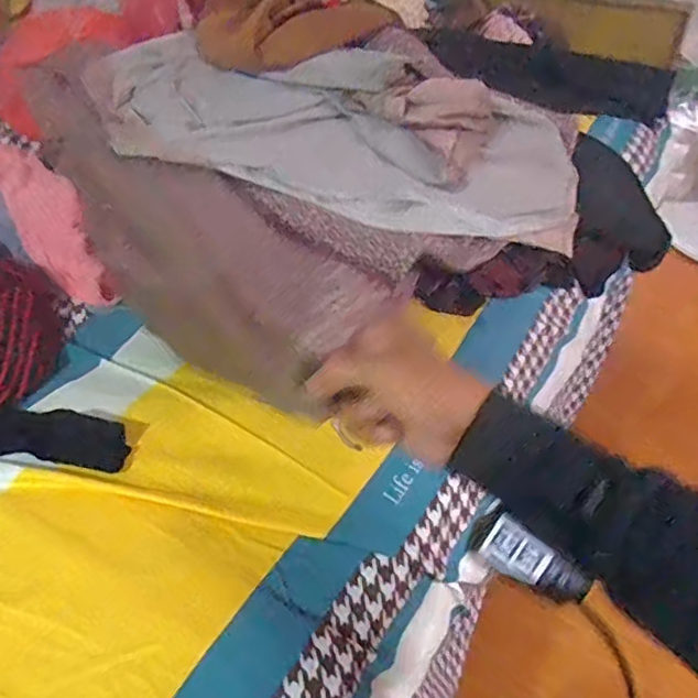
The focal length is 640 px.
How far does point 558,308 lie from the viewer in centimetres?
78.9

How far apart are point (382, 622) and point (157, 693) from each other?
19.0 cm

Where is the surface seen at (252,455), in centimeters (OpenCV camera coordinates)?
(-9.0, 10.0, 59.9)

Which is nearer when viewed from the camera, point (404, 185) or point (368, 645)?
point (368, 645)

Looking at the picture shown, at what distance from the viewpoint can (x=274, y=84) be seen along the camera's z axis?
0.794 meters

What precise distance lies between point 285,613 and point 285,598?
12mm

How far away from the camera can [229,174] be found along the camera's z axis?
0.726 metres

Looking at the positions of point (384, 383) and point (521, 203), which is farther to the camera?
point (521, 203)

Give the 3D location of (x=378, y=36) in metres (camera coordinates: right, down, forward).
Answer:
(0.037, -0.398, 0.814)

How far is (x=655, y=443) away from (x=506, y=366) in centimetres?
96.3

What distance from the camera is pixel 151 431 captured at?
61.2 centimetres

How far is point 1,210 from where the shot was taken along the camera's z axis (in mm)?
800

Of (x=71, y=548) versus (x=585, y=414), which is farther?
(x=585, y=414)

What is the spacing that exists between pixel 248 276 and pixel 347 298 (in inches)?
5.27

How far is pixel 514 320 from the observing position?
2.421ft

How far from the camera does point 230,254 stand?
56.7 cm

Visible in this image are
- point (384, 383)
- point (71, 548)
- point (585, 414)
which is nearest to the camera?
point (384, 383)

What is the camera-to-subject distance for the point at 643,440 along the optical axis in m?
1.479

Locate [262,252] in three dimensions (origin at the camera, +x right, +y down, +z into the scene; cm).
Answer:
(-7.6, -8.4, 55.9)

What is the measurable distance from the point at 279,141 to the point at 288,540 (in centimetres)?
45.6

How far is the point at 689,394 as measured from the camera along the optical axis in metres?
1.416

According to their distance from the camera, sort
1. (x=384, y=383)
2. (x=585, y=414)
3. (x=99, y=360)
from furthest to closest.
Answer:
(x=585, y=414) → (x=99, y=360) → (x=384, y=383)

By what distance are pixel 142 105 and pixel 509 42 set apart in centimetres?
51.2
